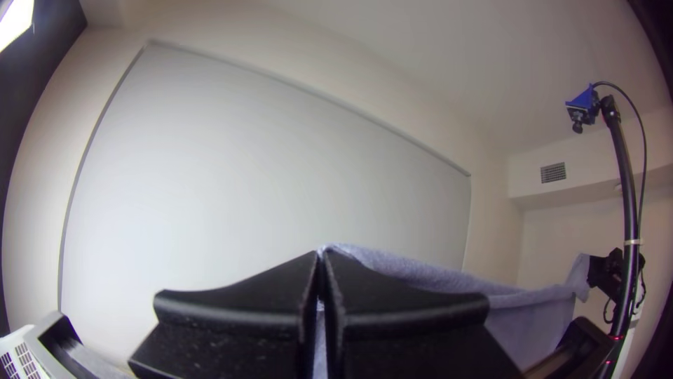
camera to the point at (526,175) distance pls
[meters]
1.367 meters.
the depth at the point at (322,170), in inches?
35.8 inches.
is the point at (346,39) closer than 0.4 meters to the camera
No.
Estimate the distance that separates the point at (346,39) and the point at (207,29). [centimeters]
64.3 centimeters.
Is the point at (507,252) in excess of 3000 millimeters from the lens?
No.
